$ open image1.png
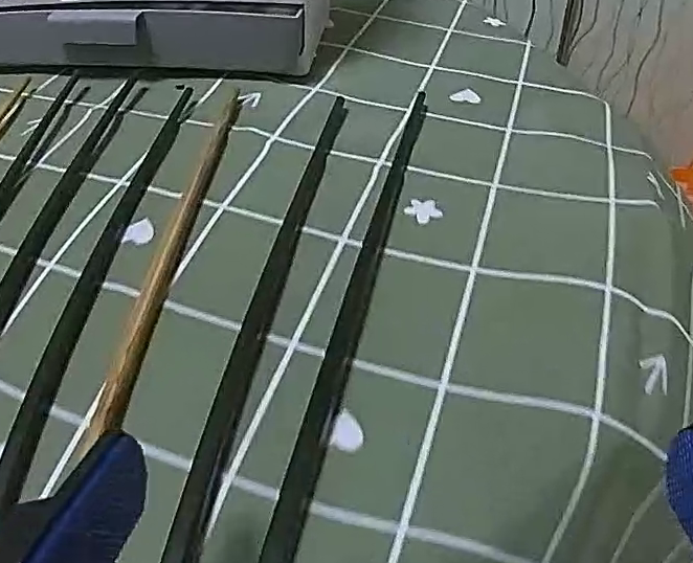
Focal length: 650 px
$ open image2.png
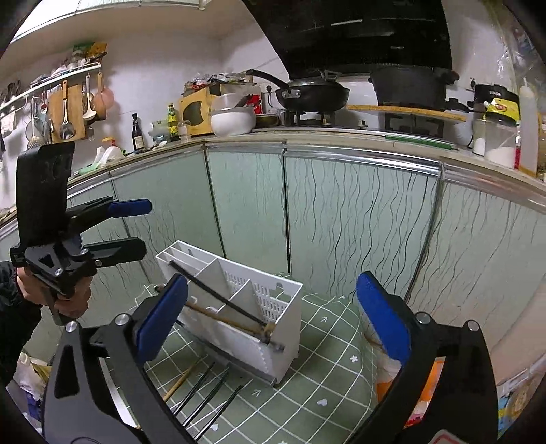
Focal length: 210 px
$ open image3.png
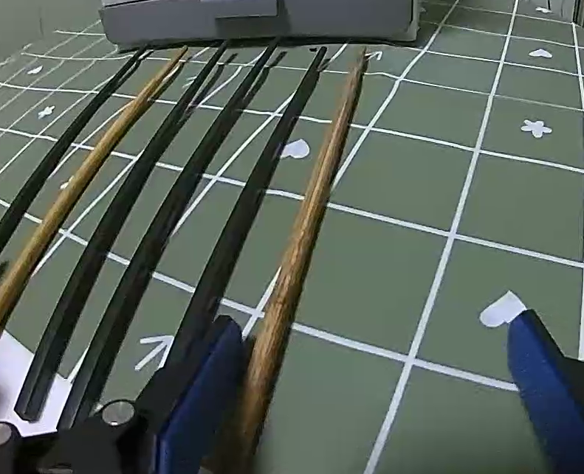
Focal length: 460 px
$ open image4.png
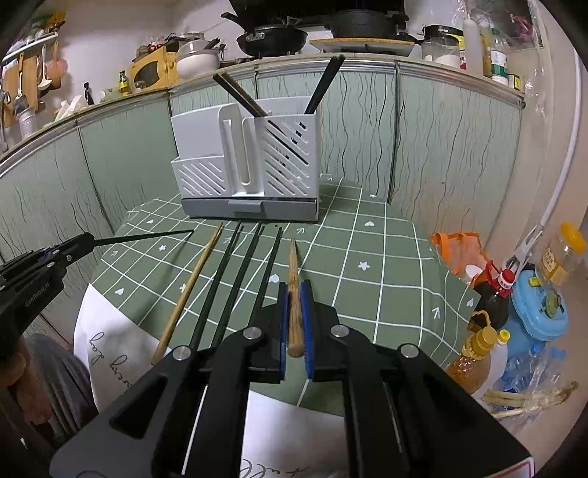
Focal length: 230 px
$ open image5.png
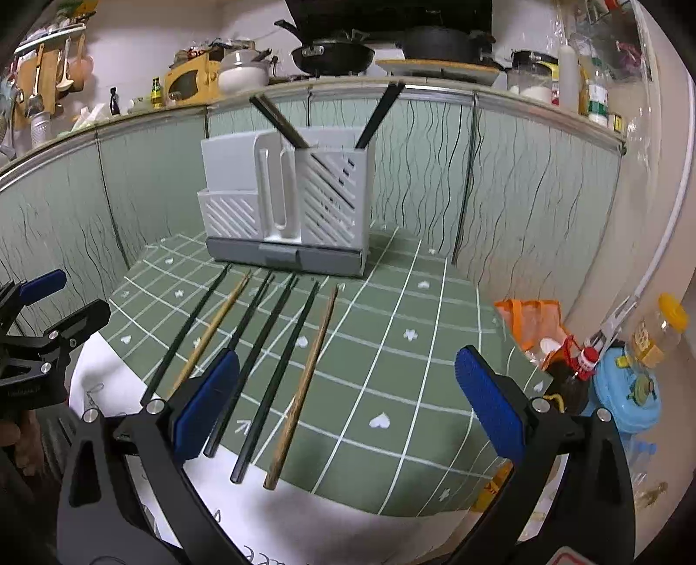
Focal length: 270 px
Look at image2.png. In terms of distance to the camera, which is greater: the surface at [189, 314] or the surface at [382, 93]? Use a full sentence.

Comparing the surface at [189, 314] with the surface at [382, 93], the object at greater depth is the surface at [382, 93].

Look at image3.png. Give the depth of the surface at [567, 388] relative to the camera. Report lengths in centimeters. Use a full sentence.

The distance between the lens and the surface at [567, 388] is 7.3 centimeters.

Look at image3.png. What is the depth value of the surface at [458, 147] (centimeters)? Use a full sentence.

In camera coordinates, the surface at [458, 147] has a depth of 17.8 centimeters.

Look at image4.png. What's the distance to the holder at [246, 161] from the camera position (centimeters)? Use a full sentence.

The holder at [246, 161] is at a depth of 31.4 centimeters.

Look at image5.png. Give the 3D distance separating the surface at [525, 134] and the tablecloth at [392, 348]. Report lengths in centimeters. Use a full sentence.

The real-world distance between the surface at [525, 134] and the tablecloth at [392, 348] is approximately 59.5 centimeters.

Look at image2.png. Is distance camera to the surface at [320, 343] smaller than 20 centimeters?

nope

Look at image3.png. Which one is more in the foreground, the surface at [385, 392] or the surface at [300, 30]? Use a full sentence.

Between the surface at [385, 392] and the surface at [300, 30], the one that comes first in depth is the surface at [385, 392].

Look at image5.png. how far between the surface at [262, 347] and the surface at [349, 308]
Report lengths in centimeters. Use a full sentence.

The surface at [262, 347] and the surface at [349, 308] sit about 10.5 centimeters from each other.

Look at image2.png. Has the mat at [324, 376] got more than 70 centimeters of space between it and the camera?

nope

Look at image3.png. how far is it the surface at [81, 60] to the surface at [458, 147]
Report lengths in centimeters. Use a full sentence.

The 3D distance between the surface at [81, 60] and the surface at [458, 147] comes to 31.2 centimeters.

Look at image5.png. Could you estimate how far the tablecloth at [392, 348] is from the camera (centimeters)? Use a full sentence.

The camera is separated from the tablecloth at [392, 348] by 24.9 centimeters.

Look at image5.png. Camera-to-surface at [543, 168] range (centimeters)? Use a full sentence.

The distance between the lens and the surface at [543, 168] is 47.7 centimeters.

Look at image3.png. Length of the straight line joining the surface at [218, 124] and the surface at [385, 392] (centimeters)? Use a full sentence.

Between the surface at [218, 124] and the surface at [385, 392], the distance is 14.7 centimeters.

